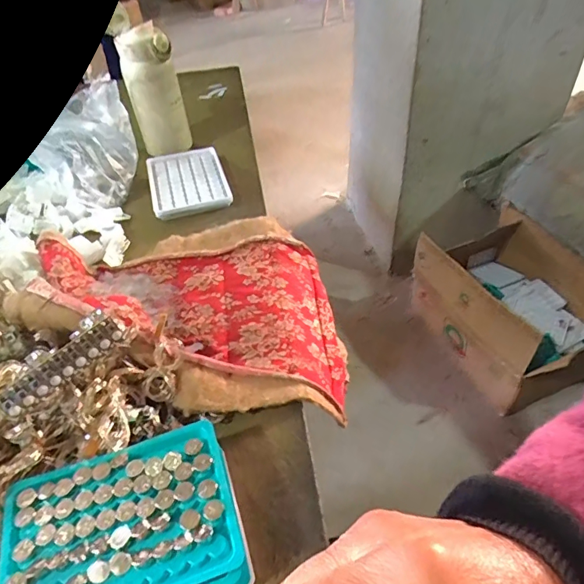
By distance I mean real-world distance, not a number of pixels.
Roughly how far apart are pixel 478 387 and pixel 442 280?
0.274 meters

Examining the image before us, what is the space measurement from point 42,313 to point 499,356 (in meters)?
0.958

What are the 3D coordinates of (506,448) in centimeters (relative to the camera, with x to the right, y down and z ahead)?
(48.5, 35.5, 105.0)

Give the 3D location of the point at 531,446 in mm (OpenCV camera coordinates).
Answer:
(130, 84, 252)

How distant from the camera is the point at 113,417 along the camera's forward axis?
1.059 feet

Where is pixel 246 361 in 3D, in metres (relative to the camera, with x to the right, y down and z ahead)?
(-0.039, 0.059, 0.397)

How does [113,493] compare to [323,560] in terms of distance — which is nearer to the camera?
[323,560]

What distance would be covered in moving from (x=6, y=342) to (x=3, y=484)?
0.359ft

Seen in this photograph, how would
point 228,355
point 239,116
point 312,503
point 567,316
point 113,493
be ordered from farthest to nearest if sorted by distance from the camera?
point 567,316 → point 239,116 → point 228,355 → point 312,503 → point 113,493

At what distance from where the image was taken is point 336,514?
2.827ft

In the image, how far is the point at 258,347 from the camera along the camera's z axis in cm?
40.7

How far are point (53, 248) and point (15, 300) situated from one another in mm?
91

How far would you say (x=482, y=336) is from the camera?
3.445ft

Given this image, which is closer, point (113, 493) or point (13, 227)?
point (113, 493)

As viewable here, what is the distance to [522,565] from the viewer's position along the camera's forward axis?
0.176 meters

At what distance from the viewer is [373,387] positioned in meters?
1.166

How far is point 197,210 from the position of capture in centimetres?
56.9

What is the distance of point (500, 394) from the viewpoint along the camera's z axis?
1086 millimetres

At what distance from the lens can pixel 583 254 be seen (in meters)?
1.059

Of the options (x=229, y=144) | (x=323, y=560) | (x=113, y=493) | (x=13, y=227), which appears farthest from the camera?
(x=229, y=144)

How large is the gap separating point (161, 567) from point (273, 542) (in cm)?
7.3

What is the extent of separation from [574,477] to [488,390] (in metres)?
0.960
